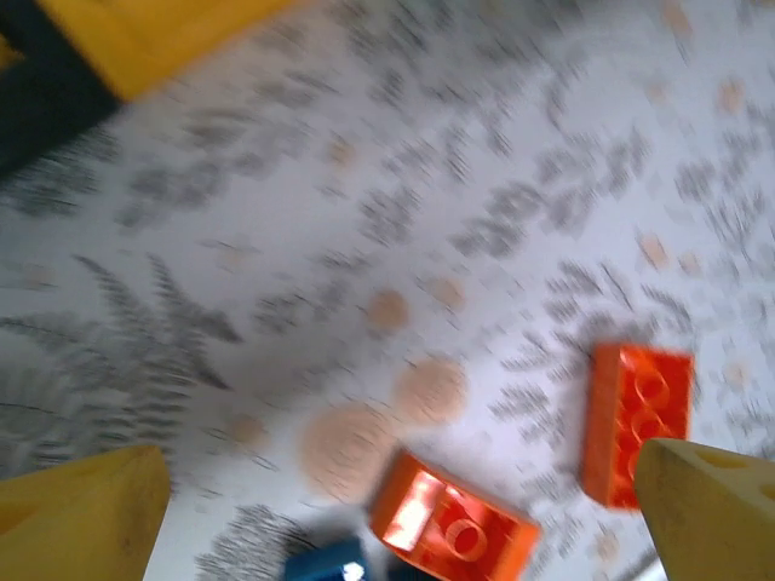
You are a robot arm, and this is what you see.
(1) Camera view: the orange brick near (636, 418) left or right of the gripper?
Solution: right
(2) Along the line the hand is pointing, how far ahead of the fingertips does the orange brick near (636, 418) lie (millimetres)?
Solution: 75
